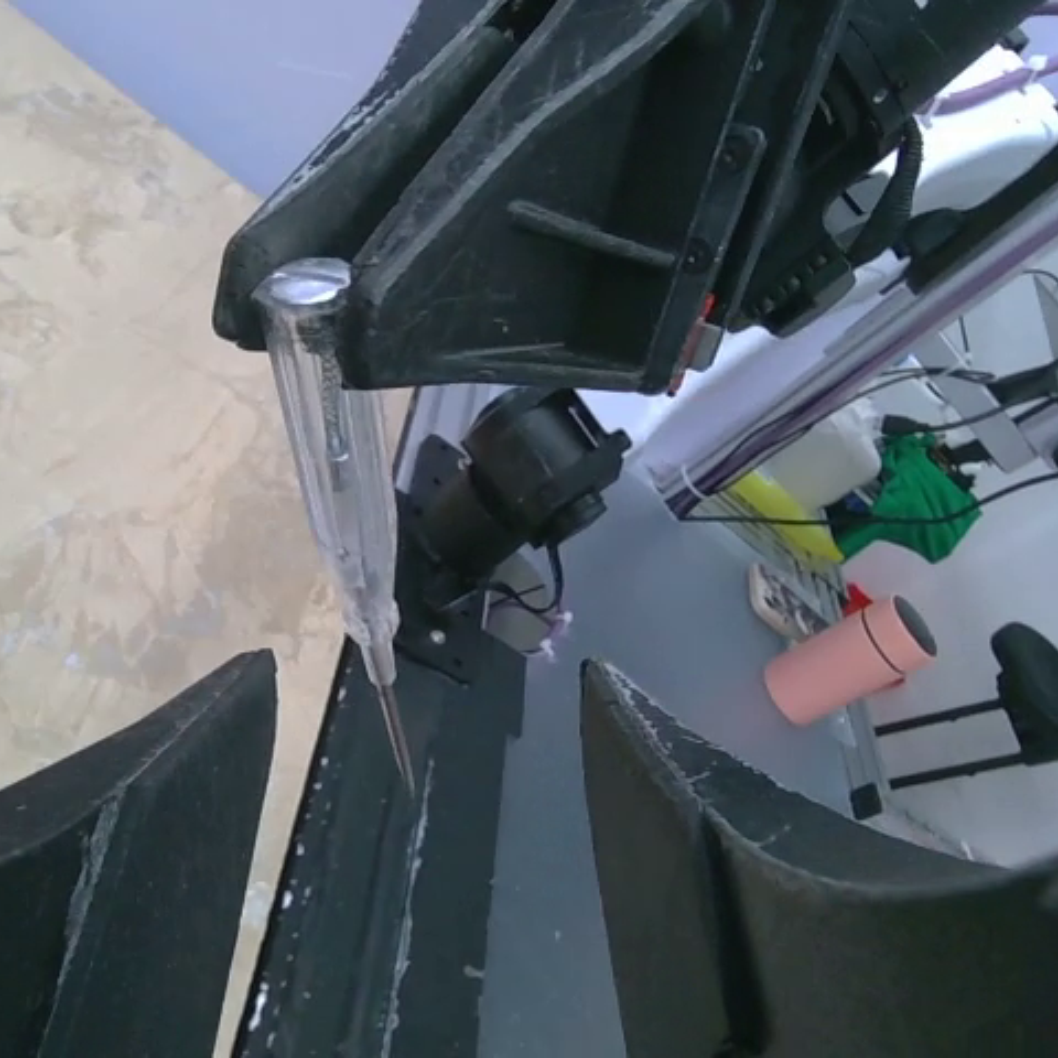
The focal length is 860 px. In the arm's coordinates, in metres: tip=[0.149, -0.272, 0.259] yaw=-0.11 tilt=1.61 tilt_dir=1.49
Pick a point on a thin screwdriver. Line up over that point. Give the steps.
Thin screwdriver: at (333, 419)
Going straight down, the gripper lands at: (3, 1017)
Error right in the image ~ -0.041 m, ignoring height (the point only appears right of the landing spot because of the viewpoint)
Error up in the image ~ 0.000 m
Image right, in the arm's axes = (cos(yaw), sin(yaw)) = (cos(-0.11), sin(-0.11)) = (0.994, -0.110)
Image up, in the arm's axes = (-sin(yaw), cos(yaw)) = (0.110, 0.994)
Move = error right * image right + error up * image up = -0.041 * (0.994, -0.110) + 0.000 * (0.110, 0.994) = (-0.041, 0.005) m
Goal = tip + move = (0.149, -0.272) + (-0.041, 0.005) = (0.108, -0.267) m
Length of the move = sqrt((-0.041)**2 + 0.005**2) = 0.041 m
Lined up already (within 0.02 m)? 0.041 >= 0.02, so no
